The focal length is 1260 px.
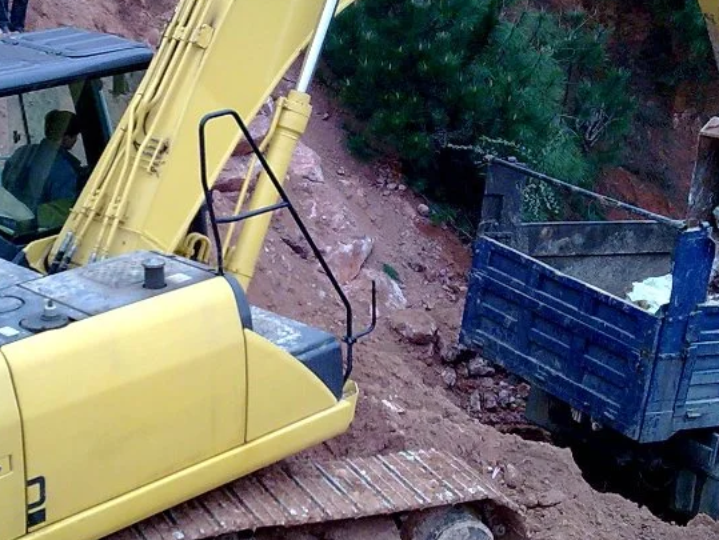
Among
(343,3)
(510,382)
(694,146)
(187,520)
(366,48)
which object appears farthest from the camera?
(694,146)

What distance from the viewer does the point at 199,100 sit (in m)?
5.22

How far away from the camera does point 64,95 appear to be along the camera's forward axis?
17.2ft

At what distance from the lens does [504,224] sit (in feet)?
24.2

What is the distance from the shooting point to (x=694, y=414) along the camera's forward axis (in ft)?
21.2

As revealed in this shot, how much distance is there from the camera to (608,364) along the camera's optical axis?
21.3ft

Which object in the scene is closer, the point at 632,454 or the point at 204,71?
the point at 204,71

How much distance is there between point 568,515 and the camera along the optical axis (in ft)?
20.1

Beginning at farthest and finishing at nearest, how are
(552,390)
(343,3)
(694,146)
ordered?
(694,146)
(552,390)
(343,3)

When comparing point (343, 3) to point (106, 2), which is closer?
point (343, 3)

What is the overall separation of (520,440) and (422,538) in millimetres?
1367

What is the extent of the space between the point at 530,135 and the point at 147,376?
643 cm

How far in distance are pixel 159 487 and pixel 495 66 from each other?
6.36 metres

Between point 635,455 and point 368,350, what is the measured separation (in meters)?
1.72

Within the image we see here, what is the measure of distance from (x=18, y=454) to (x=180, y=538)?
90 cm

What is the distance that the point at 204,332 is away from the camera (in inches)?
181

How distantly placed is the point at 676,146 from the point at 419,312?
5.78 metres

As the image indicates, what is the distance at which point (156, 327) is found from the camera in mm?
4455

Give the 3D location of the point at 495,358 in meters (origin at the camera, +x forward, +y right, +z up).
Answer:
(7.11, 0.75, -0.49)

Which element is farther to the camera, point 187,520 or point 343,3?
point 343,3

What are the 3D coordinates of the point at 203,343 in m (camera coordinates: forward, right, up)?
(4.58, -0.57, -0.27)

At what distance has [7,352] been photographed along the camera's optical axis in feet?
13.3

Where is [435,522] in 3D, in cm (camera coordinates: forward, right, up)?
(549, 32, -108)
